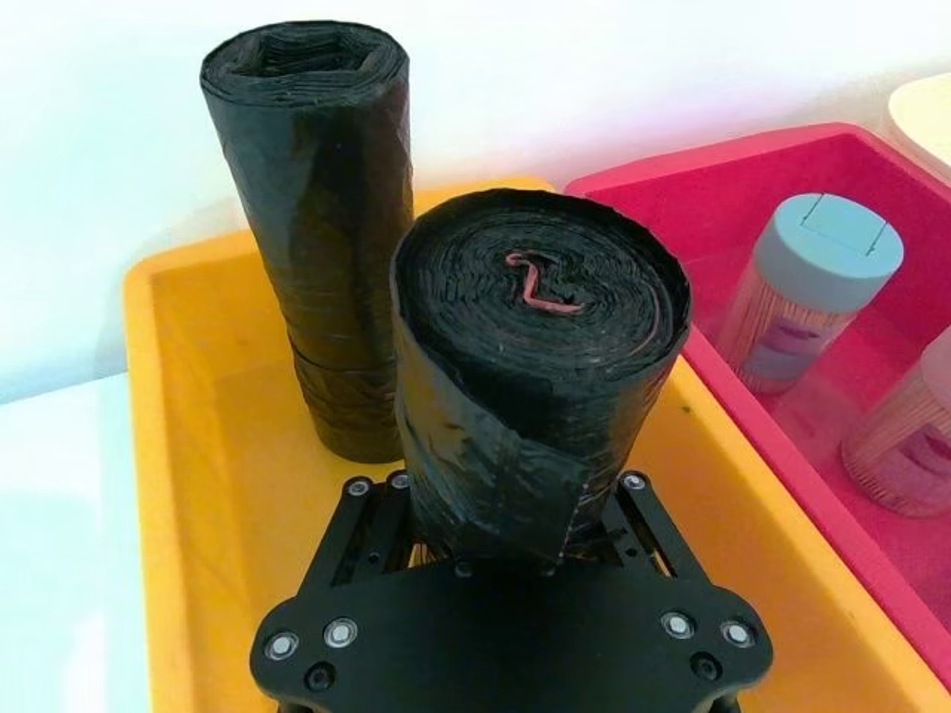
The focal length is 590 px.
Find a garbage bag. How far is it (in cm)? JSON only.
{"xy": [543, 305], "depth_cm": 9.3}
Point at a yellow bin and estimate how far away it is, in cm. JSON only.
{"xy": [239, 482], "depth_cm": 24.0}
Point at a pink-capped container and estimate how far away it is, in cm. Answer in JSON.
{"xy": [896, 456], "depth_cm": 22.7}
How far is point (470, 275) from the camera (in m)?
0.096
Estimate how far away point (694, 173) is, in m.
0.275
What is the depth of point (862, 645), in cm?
15.0
